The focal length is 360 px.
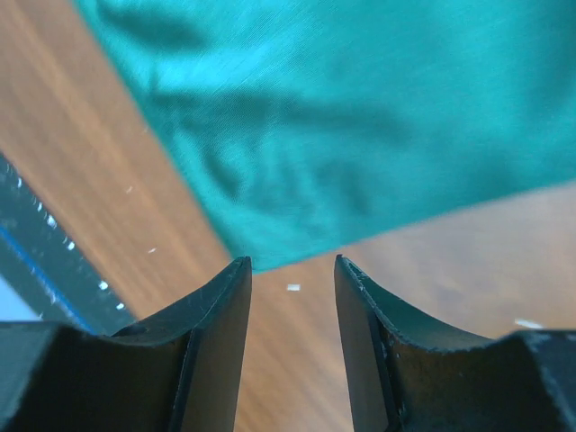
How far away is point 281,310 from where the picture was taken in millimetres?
254

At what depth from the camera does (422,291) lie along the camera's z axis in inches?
8.30

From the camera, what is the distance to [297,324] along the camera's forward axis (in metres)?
0.255

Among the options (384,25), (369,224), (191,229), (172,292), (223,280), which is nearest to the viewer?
(223,280)

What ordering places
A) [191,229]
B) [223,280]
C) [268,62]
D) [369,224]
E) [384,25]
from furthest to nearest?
[191,229] > [369,224] > [268,62] > [384,25] > [223,280]

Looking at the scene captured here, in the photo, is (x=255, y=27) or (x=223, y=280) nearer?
(x=223, y=280)

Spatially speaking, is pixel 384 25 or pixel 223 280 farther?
pixel 384 25

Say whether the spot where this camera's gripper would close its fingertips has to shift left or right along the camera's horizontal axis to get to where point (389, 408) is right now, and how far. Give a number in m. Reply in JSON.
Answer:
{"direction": "right", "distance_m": 0.019}

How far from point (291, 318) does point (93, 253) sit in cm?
17.1

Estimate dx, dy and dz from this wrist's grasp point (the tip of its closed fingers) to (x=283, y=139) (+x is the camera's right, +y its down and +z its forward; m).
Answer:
(-0.005, -0.062, 0.043)

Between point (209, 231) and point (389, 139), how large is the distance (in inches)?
5.17

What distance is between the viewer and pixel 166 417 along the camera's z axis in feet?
0.198

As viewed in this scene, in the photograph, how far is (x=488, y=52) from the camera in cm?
14.8

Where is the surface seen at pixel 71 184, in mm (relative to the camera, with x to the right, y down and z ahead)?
(-165, -27, 258)

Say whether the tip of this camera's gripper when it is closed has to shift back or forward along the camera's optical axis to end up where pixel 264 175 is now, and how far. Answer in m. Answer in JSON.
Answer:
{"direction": "forward", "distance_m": 0.057}

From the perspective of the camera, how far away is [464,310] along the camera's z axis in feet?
0.683

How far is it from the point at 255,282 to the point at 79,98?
0.164 meters

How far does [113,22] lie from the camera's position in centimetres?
19.0

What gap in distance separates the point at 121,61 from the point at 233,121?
0.074 m

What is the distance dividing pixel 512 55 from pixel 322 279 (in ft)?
0.505

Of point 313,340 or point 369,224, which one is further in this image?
point 313,340

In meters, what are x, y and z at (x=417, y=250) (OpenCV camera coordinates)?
(0.069, 0.016, 0.200)

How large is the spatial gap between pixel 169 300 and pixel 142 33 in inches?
7.55

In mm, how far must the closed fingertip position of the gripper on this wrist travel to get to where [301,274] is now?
85

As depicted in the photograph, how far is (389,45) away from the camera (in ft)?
0.516

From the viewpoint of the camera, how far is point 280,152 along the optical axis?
0.197 metres

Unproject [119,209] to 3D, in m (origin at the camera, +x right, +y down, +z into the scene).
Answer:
(-0.127, -0.009, 0.255)
